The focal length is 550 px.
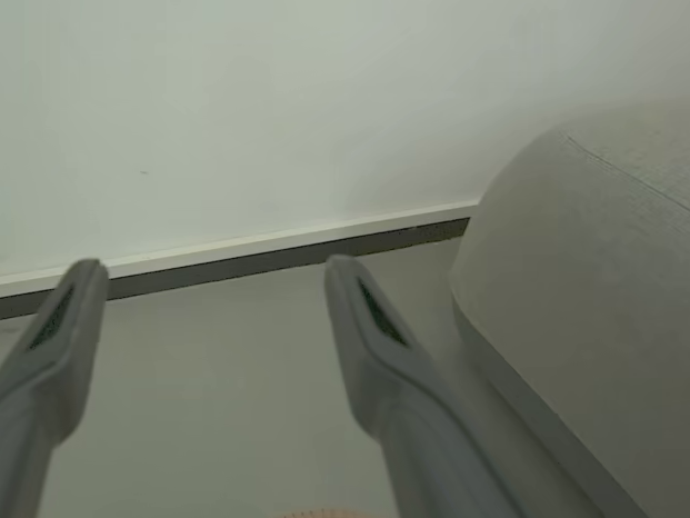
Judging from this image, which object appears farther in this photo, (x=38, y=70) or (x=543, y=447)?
(x=543, y=447)

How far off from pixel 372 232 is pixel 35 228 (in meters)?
0.471

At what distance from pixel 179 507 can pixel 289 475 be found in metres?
0.111

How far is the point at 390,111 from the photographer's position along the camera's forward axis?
0.721 meters

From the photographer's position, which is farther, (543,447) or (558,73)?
(558,73)

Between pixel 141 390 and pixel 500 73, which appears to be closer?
pixel 141 390

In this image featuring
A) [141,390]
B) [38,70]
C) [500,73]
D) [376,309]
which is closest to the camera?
[376,309]

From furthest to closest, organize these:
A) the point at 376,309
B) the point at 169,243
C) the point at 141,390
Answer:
the point at 169,243
the point at 141,390
the point at 376,309

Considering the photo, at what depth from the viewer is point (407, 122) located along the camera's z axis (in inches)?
29.46

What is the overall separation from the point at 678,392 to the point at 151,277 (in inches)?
20.92

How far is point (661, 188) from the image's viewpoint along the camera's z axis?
0.486 meters

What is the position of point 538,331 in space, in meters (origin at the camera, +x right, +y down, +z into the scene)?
(0.170, 0.064, 0.569)

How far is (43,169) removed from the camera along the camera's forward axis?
1.715 feet

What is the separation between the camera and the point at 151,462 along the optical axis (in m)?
0.530

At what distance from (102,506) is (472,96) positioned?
66.0 centimetres

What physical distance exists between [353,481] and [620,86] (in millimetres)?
717

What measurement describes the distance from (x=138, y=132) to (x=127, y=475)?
34.9 cm

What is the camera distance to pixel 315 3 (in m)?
0.570

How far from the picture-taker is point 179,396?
593mm

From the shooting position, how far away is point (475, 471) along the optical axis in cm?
7.2

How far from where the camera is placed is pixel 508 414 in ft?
2.200

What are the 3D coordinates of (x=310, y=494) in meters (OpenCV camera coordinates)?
(-0.035, 0.222, 0.550)

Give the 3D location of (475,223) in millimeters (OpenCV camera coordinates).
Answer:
(133, -39, 633)
